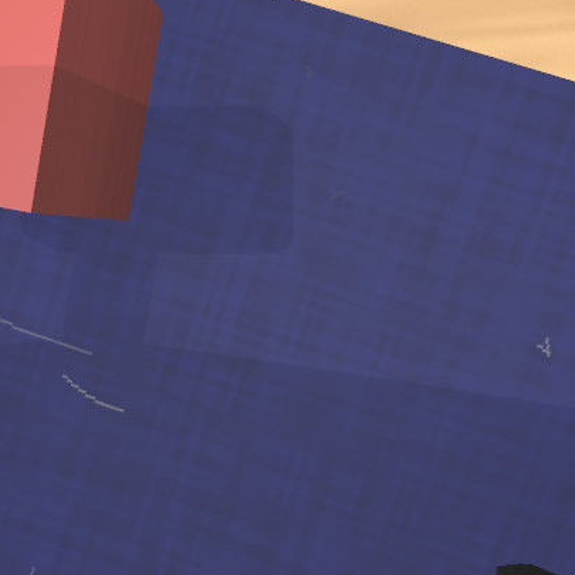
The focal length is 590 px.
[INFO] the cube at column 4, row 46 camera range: 7.2 cm
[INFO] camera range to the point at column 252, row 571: 12.0 cm
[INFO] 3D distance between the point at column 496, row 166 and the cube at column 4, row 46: 8.6 cm
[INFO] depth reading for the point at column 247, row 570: 12.0 cm
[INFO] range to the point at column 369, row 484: 11.8 cm
